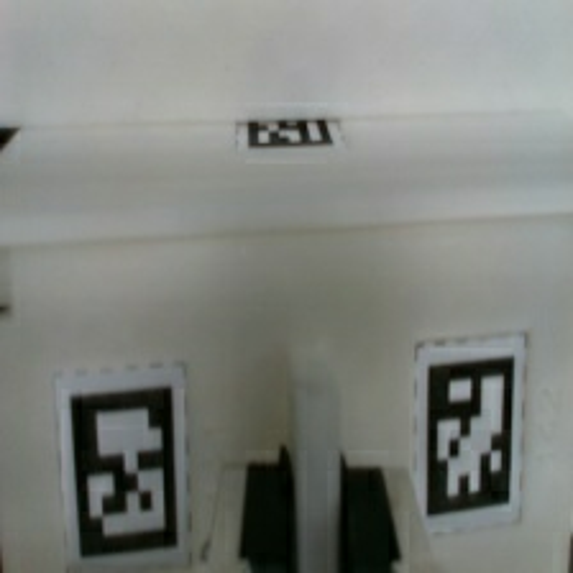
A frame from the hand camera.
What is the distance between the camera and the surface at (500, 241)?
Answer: 0.089 m.
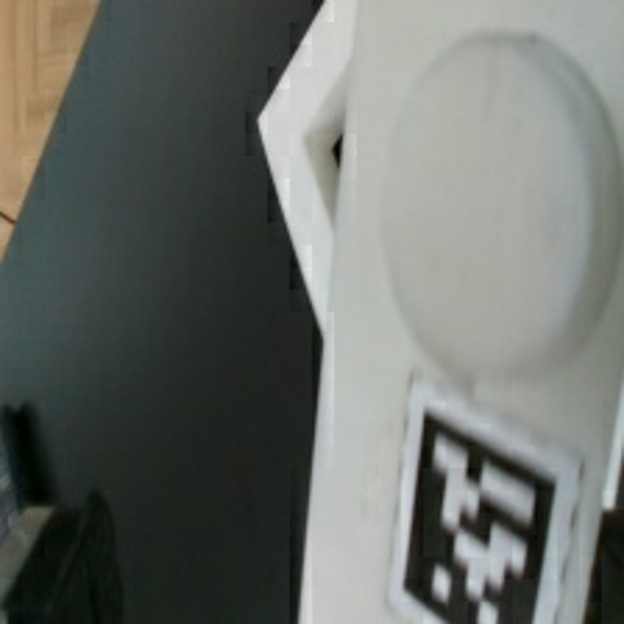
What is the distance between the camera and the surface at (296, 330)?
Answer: 0.251 m.
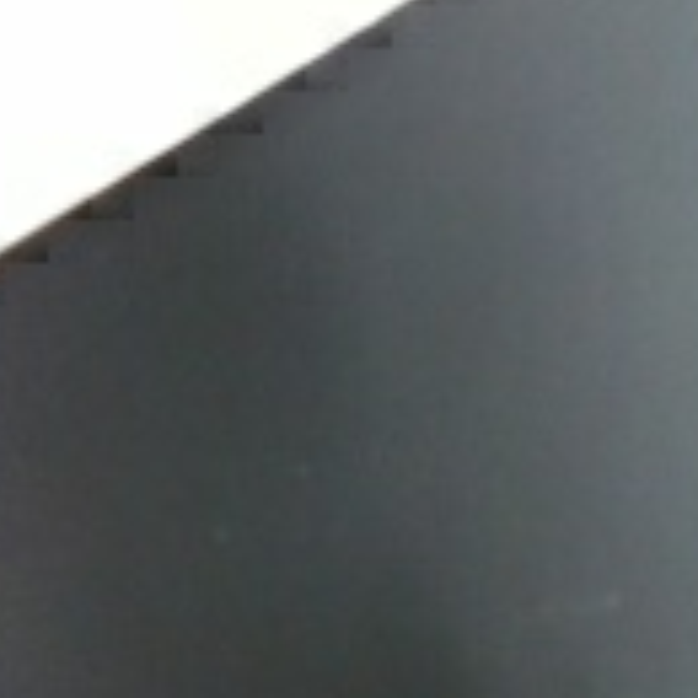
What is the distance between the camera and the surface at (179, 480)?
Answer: 0.124 m.
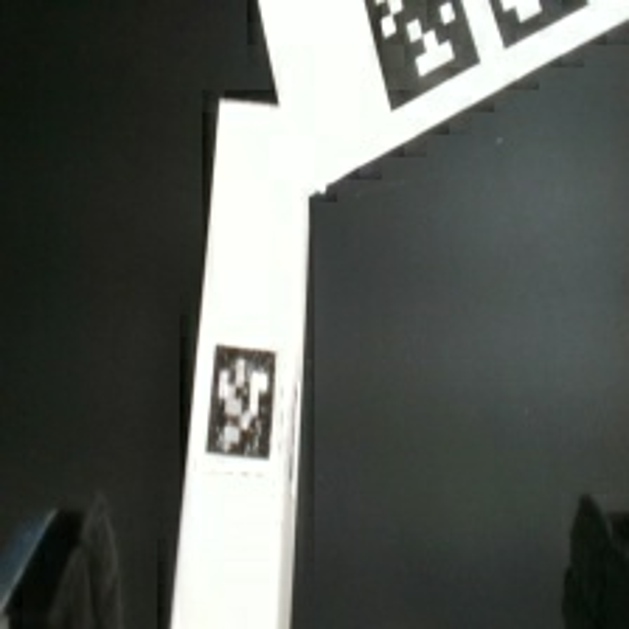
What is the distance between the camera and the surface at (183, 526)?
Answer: 0.132 m.
